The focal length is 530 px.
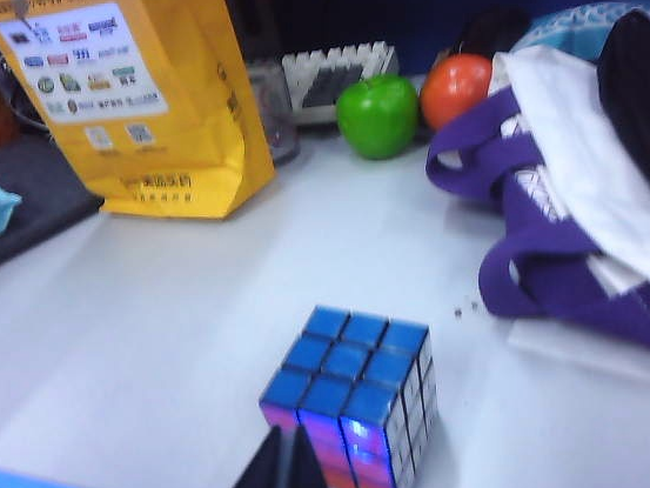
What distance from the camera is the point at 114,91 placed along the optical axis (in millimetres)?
421

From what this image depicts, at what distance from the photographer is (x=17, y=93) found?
0.730 metres

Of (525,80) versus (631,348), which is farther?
(525,80)

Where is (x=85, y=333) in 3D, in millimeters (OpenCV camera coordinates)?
(-171, 64, 389)

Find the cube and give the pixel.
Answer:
(353, 399)

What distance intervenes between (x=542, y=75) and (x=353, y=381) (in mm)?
295

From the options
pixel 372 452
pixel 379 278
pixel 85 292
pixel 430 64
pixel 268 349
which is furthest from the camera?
pixel 430 64

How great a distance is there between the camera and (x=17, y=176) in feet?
2.001

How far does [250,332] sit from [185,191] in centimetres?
19.0

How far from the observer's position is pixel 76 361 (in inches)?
14.42

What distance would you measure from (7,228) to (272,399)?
1.343ft

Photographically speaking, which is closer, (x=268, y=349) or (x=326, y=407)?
(x=326, y=407)

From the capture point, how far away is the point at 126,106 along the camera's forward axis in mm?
429

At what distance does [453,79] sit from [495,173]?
6.41 inches

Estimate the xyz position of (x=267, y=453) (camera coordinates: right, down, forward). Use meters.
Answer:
(-0.009, 0.034, 0.088)

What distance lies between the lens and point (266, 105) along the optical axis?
532 mm

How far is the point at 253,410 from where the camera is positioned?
29.8 cm

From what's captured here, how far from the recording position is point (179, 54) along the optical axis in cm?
39.5
